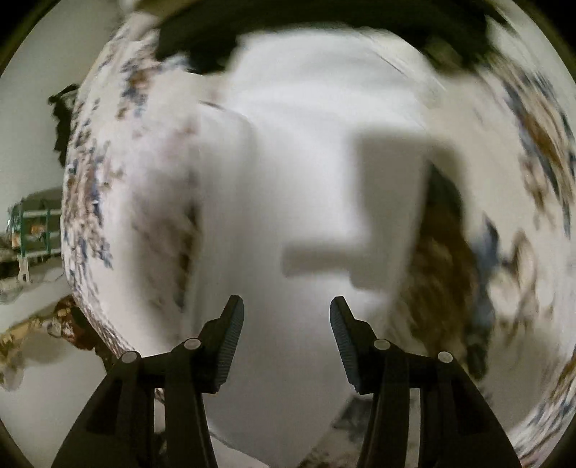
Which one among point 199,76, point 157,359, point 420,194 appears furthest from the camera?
point 199,76

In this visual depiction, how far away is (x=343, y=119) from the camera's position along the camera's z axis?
0.399ft

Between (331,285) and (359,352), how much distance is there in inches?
2.82

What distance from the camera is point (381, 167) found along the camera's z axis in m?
0.118

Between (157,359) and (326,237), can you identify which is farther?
(326,237)

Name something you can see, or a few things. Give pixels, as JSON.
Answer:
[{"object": "green rack", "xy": [32, 223]}]

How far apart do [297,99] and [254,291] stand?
0.144 meters

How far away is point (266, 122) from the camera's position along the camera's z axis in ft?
0.463

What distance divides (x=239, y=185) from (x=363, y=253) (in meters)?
0.098

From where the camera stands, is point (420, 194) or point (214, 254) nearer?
point (420, 194)

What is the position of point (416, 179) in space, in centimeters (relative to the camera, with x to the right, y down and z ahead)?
(7.9, -4.2, 11.1)

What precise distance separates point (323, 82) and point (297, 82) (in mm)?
19

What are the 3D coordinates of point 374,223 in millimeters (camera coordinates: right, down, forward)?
(54, -16, 125)

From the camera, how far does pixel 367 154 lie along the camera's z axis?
0.120 m

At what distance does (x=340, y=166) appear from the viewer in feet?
0.419

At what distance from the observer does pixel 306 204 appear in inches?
5.48

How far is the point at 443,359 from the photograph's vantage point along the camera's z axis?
6.1cm

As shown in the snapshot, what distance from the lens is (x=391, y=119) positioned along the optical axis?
0.362 ft
